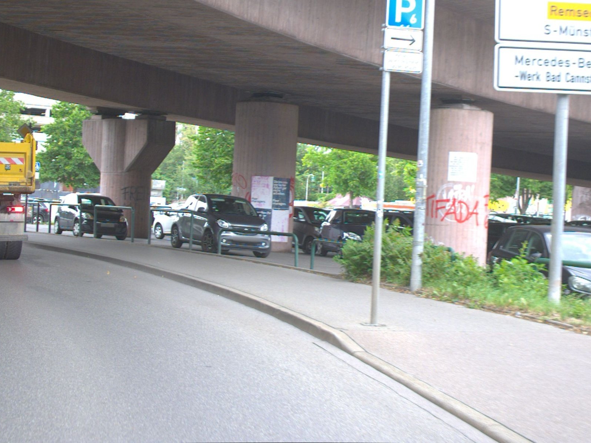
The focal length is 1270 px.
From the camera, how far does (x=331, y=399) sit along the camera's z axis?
376 inches

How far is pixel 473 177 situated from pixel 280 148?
7.15 meters

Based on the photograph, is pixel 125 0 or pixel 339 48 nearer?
pixel 125 0

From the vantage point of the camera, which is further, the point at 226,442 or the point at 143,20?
the point at 143,20

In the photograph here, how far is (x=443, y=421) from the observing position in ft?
28.3

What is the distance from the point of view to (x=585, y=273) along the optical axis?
18.6m

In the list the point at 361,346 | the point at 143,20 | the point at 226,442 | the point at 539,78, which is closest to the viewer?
the point at 226,442

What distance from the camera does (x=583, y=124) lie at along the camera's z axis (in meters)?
40.6

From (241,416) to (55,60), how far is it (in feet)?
120

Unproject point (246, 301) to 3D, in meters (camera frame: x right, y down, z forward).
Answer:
(-0.68, 1.12, 17.81)

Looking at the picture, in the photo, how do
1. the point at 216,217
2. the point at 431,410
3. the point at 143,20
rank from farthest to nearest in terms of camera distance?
the point at 216,217, the point at 143,20, the point at 431,410

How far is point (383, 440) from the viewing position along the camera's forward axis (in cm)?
798

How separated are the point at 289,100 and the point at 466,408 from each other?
31483mm

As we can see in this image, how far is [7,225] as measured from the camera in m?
26.7

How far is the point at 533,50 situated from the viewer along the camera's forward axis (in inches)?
733

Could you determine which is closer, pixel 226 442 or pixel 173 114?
pixel 226 442

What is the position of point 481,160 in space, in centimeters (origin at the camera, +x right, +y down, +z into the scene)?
(515, -167, 3500)

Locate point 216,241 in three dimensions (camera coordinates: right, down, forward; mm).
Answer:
(-2015, 520, 32238)

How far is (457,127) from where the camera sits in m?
35.0

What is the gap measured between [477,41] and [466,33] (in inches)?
21.6

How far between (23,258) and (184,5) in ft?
21.0

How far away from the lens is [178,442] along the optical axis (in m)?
7.83

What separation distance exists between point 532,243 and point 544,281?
0.58 meters
